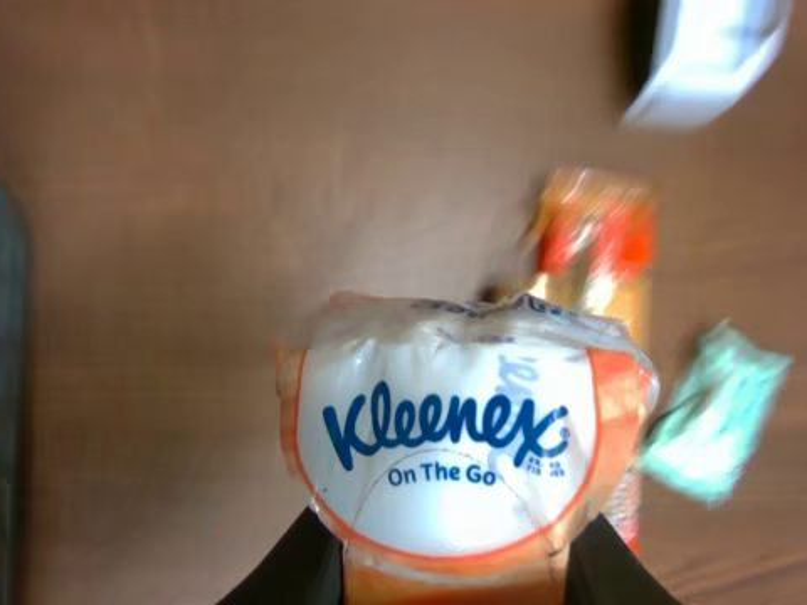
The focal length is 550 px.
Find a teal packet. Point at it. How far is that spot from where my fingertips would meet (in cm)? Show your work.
Where the fingertips would meet: at (433, 497), depth ≈ 9.5 cm
Teal packet: at (708, 429), depth ≈ 43.0 cm
Forward = object depth − fingertip depth = 43.0 − 9.5 = 33.5 cm
Right of the fingertips ≈ 21.4 cm
Down from the fingertips ≈ 6.5 cm
Distance = √(forward² + right² + down²) = √(33.5² + 21.4² + 6.5²) = 40.3 cm
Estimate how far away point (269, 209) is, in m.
0.378
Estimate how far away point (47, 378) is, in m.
0.344
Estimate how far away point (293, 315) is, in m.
0.381
